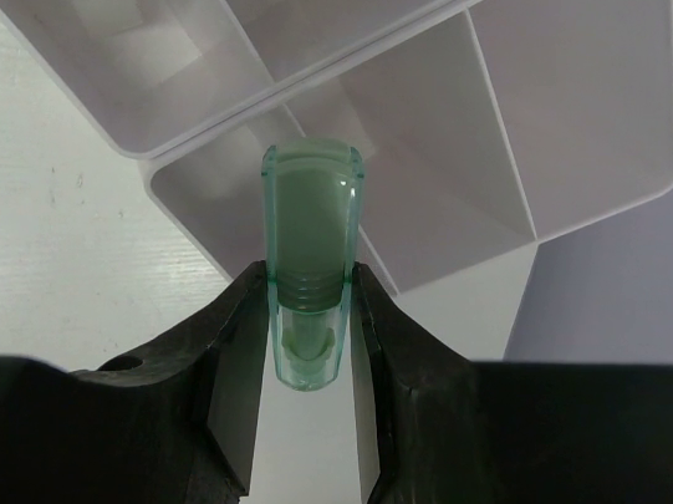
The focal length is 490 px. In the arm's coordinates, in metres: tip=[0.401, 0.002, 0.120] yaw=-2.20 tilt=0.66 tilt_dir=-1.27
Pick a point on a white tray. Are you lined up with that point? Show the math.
White tray: pixel (664, 55)
Where the gripper would land if lowered vertically: (309, 274)
Error right in the image: about 0.100 m
Error up in the image: about 0.064 m
Image right, in the arm's axes = (cos(yaw), sin(yaw)) = (cos(-2.20), sin(-2.20)) = (-0.589, -0.808)
Image up, in the arm's axes = (-sin(yaw), cos(yaw)) = (0.808, -0.589)
Move = error right * image right + error up * image up = 0.100 * (-0.589, -0.808) + 0.064 * (0.808, -0.589) = (-0.007, -0.118) m
Goal = tip + move = (0.401, 0.002) + (-0.007, -0.118) = (0.394, -0.116) m
Distance to move = sqrt((-0.007)^2 + (-0.118)^2) = 0.118 m
Lined up (within 0.02 m)? 0.118 >= 0.02, so no
